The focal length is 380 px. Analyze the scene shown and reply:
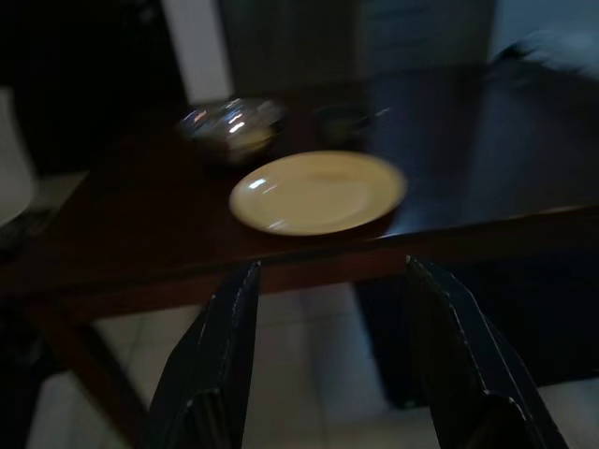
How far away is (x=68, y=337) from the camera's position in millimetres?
429

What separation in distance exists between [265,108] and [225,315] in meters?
0.589

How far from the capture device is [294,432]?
870mm

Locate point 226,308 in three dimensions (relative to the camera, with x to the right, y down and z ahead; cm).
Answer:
(-1.6, 1.8, 8.2)

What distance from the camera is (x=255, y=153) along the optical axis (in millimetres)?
562

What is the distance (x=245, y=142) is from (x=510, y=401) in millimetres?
517

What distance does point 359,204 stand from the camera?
453 millimetres

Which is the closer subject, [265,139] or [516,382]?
[516,382]

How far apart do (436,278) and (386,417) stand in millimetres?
919

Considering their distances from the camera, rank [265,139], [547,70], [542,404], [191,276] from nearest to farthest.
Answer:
1. [542,404]
2. [191,276]
3. [265,139]
4. [547,70]

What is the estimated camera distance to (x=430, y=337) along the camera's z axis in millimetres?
88

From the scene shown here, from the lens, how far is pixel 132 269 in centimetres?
39.1

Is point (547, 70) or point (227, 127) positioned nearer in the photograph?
point (227, 127)

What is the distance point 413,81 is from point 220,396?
0.974m

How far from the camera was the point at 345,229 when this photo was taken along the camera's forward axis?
15.50 inches

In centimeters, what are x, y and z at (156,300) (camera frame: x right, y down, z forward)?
(-15.5, 8.3, 40.6)

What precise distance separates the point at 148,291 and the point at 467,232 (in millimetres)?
341

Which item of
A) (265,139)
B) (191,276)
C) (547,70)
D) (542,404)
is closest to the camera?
(542,404)

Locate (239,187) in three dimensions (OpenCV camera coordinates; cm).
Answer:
(-8.1, -4.4, 48.6)

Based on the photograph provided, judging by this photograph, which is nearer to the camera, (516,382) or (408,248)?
(516,382)

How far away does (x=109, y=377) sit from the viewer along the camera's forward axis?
495 mm

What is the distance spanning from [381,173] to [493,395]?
0.452 metres

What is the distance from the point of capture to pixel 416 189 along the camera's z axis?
0.467 meters
